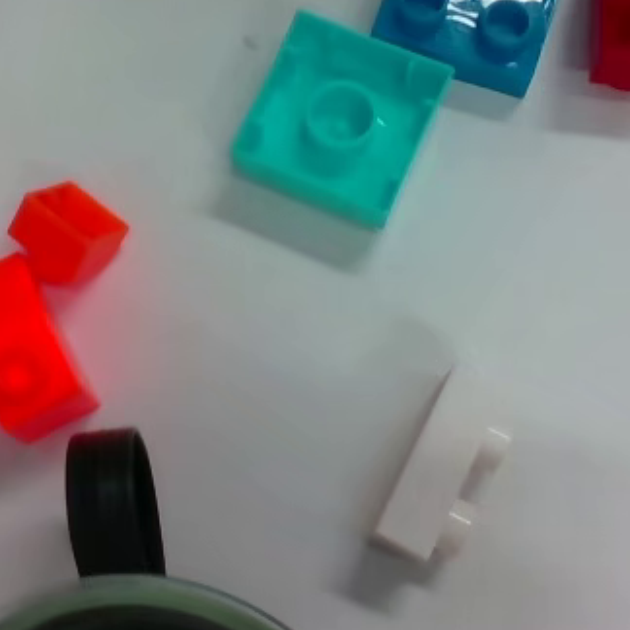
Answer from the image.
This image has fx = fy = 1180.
Q: Wedging a spacer between the red block at pixel 67,230 and the blue block at pixel 467,4, should it be placed just right or left of the blue block at pixel 467,4 in the image?
A: left
Q: Bucketing x into two bins where bin 0 is the right half, which does the red block at pixel 67,230 fall in, column 1 or column 0?
A: column 1
